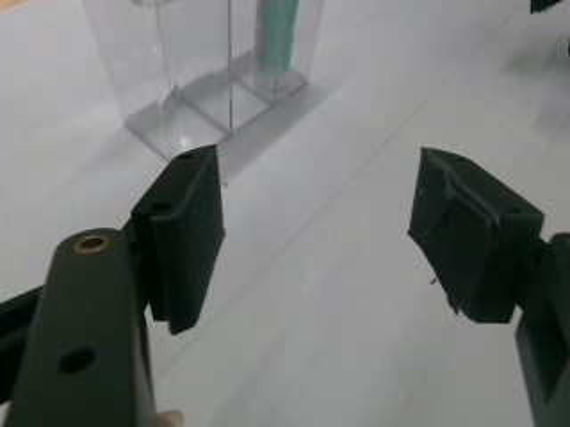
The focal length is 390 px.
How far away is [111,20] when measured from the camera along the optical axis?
0.188m

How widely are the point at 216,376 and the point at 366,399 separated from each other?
0.067 metres

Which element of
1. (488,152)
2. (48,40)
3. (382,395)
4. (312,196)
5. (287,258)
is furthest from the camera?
(48,40)

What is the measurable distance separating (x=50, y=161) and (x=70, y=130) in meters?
0.026

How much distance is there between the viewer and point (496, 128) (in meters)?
0.286

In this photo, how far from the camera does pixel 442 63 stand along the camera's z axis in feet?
1.069

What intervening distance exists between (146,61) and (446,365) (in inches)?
8.14

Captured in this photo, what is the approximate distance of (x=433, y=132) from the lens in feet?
0.905

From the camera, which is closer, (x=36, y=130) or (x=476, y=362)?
(x=476, y=362)

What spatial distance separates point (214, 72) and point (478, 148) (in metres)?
0.188

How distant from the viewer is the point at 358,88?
29.5 cm

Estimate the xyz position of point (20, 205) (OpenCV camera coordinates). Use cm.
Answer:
(-14.4, -0.4, 21.1)

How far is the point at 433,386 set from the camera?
177mm

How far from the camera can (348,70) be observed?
305mm

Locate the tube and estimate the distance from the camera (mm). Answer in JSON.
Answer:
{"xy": [278, 29], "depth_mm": 228}

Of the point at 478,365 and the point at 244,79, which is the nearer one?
the point at 478,365

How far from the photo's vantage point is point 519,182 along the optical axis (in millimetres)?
257

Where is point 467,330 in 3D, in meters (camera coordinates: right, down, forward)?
(0.093, 0.059, 0.194)
